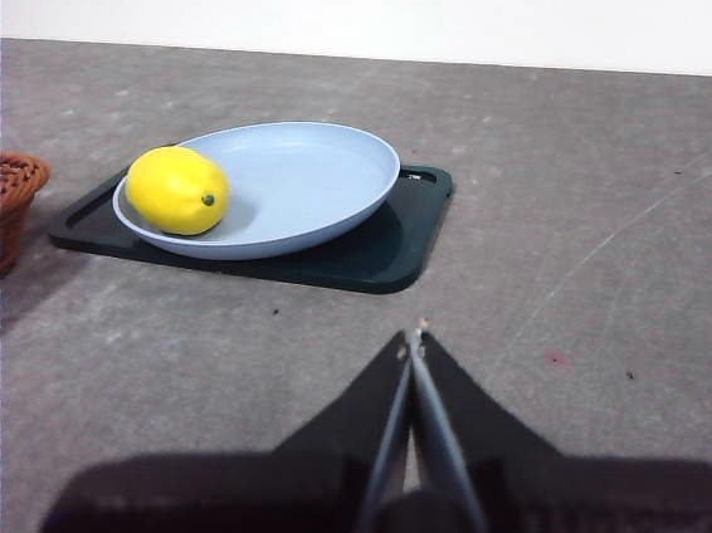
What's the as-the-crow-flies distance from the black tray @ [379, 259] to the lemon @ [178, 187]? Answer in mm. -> 133
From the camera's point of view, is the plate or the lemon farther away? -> plate
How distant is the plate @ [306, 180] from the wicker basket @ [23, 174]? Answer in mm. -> 185
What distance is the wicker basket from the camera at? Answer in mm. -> 345
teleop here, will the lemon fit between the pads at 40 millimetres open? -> No
